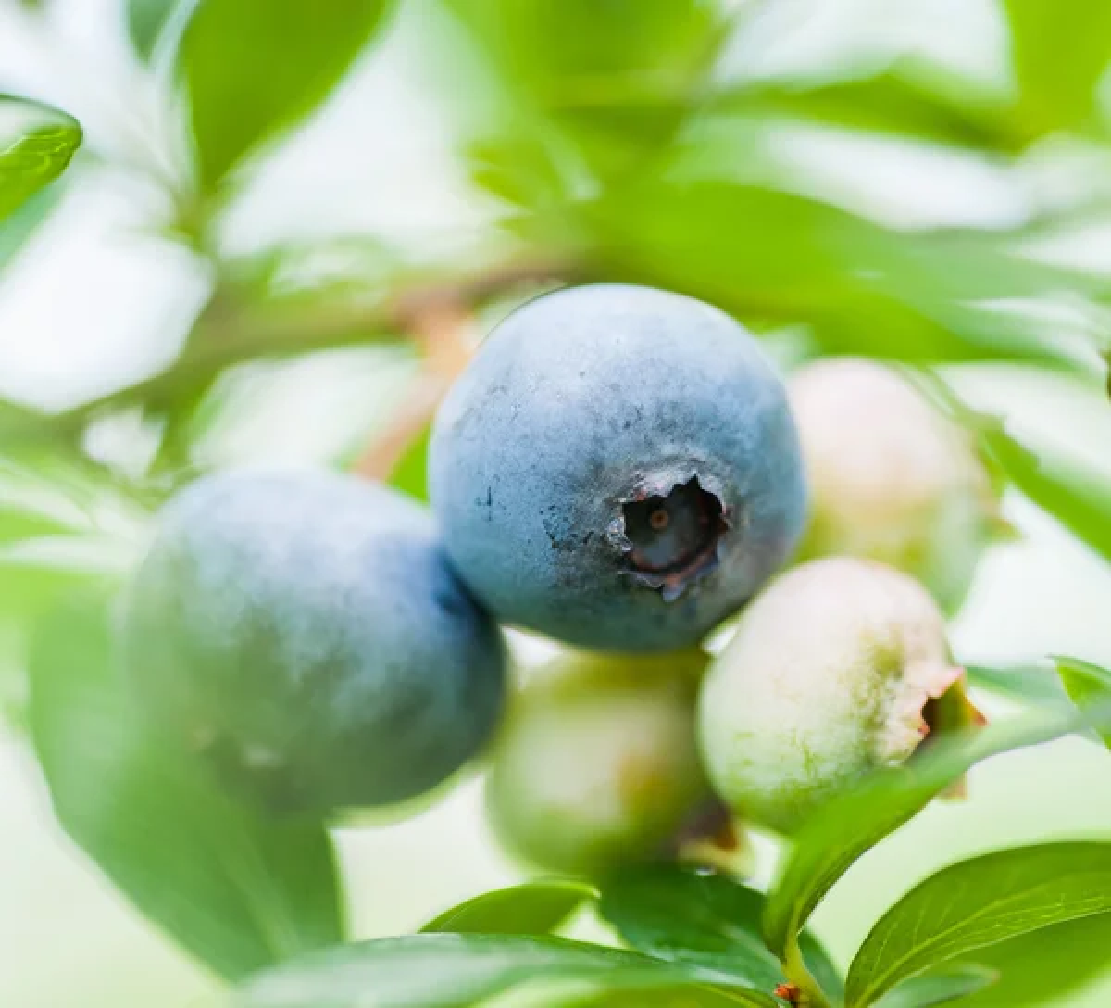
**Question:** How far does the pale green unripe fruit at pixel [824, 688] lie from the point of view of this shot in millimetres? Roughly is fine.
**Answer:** about 78 millimetres

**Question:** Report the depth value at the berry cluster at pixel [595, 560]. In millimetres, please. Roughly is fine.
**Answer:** about 79 millimetres

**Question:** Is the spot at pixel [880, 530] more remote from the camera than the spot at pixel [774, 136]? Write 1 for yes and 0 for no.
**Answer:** 0

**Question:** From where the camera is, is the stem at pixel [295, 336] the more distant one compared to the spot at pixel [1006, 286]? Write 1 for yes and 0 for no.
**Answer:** 1

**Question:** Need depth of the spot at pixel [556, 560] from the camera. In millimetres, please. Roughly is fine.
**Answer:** about 79 millimetres

